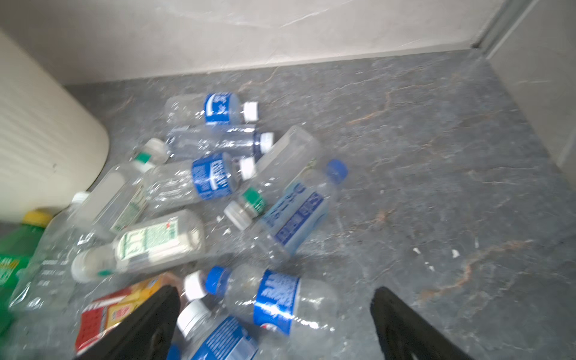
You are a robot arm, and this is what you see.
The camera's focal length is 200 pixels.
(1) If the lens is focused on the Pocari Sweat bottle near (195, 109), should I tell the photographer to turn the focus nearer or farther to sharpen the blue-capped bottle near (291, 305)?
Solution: nearer
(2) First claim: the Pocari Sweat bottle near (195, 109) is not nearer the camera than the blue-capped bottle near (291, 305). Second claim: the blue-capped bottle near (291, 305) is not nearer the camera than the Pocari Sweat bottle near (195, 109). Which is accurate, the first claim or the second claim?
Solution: the first claim
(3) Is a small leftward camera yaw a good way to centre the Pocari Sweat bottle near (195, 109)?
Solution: yes
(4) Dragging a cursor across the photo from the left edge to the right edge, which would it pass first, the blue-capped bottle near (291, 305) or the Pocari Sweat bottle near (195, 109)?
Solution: the Pocari Sweat bottle
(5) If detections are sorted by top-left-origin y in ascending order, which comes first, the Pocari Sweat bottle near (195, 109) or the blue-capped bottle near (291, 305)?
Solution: the Pocari Sweat bottle
